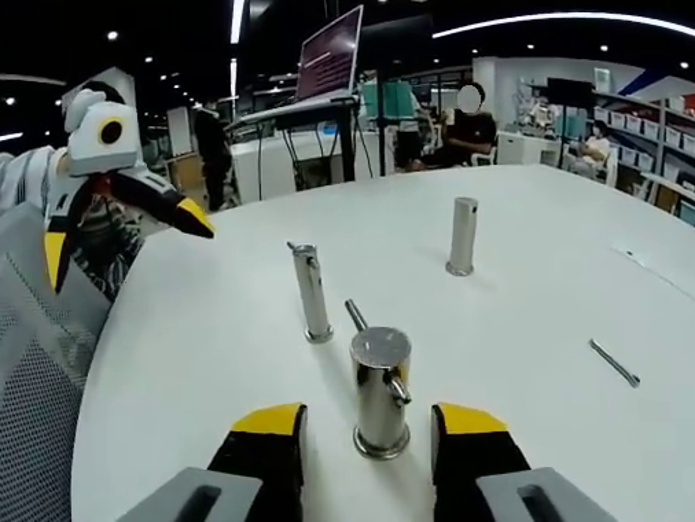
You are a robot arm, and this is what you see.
- camera range to the spot at pixel [493, 81]: 4.506 m
- the spot at pixel [532, 118] vs the spot at pixel [388, 114] nearer camera: the spot at pixel [388, 114]
- farther from camera (the spot at pixel [547, 382] vs the spot at pixel [372, 433]): the spot at pixel [547, 382]
